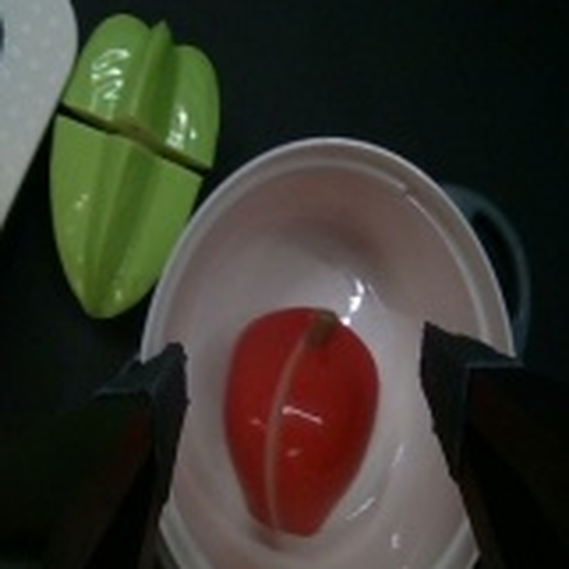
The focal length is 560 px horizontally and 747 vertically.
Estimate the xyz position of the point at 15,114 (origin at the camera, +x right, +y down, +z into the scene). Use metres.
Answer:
(-0.083, -0.039, 0.170)

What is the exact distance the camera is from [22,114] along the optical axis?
0.559ft

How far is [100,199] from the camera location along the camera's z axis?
17.2cm

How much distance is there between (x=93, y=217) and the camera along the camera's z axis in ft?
0.565

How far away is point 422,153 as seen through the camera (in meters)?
0.225

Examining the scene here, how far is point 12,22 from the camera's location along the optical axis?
0.565 feet

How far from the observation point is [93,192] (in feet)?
0.566

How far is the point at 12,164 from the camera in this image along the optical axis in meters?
0.169

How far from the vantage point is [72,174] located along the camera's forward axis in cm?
17.3

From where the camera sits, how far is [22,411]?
0.185 metres
